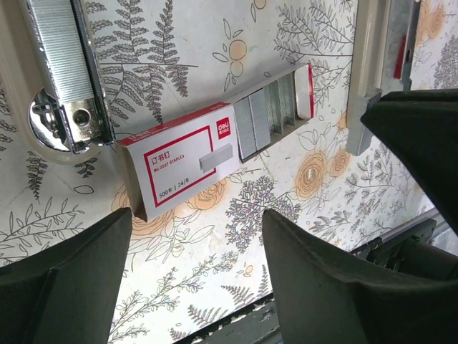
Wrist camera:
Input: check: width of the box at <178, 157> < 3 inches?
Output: yep
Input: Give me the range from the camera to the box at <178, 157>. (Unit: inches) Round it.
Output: 6
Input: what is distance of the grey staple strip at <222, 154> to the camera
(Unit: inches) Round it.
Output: 7
